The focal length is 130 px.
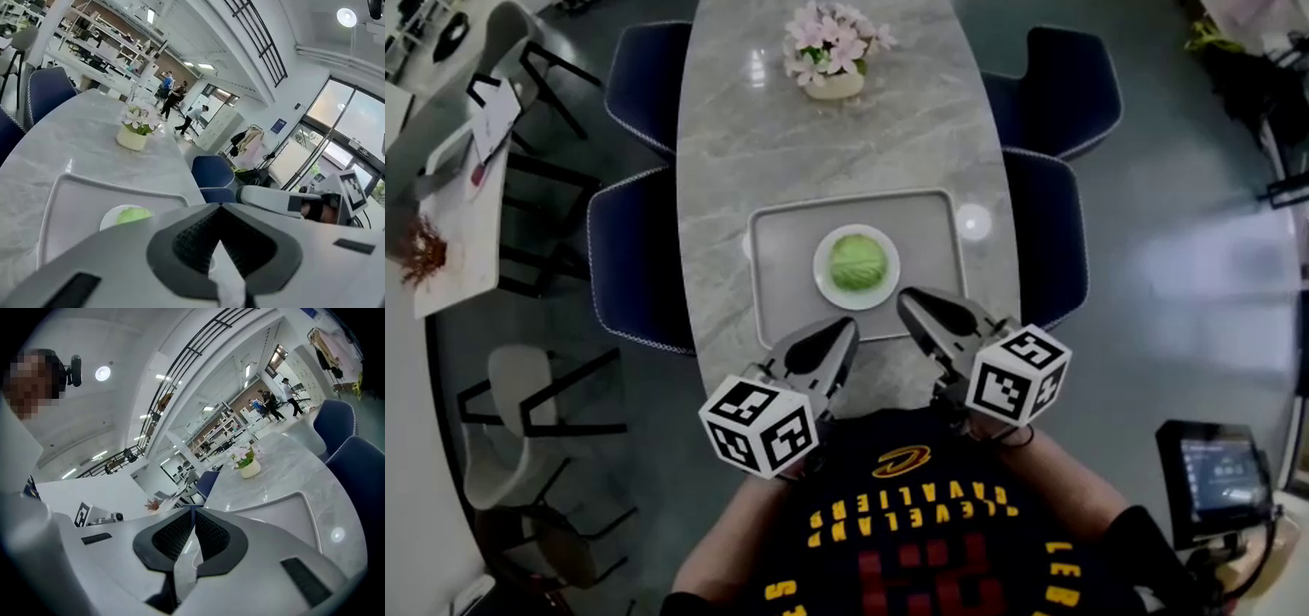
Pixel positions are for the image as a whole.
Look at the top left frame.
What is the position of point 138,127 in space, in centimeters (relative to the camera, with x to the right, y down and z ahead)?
(-21.7, -10.2, 49.9)

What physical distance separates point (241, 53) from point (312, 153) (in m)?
2.847

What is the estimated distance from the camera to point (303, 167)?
207.3 centimetres

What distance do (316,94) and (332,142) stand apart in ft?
4.843

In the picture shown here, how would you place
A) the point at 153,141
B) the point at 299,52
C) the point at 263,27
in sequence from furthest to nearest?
1. the point at 299,52
2. the point at 263,27
3. the point at 153,141

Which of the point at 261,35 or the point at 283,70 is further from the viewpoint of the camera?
the point at 283,70

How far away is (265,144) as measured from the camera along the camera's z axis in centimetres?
295.4

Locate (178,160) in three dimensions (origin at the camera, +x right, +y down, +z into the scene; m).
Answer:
(-0.083, 0.036, 0.742)

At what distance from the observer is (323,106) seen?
2153 mm

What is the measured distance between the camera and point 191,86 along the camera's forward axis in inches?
214.48

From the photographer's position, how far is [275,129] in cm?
297.6

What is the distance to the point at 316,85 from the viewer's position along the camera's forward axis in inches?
89.95

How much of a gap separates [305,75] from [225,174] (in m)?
4.433

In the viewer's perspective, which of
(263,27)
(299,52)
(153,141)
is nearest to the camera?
(153,141)

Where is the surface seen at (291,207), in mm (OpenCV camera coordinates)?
(109, 65, 114)

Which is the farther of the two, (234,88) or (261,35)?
(234,88)

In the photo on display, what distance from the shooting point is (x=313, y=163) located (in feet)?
6.455

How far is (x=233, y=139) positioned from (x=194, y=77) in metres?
3.847

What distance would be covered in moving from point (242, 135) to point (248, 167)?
934 millimetres

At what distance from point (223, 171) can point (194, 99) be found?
5146mm

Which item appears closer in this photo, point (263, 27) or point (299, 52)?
point (263, 27)

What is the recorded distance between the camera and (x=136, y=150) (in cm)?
56.6

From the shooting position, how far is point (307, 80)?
2.479 metres
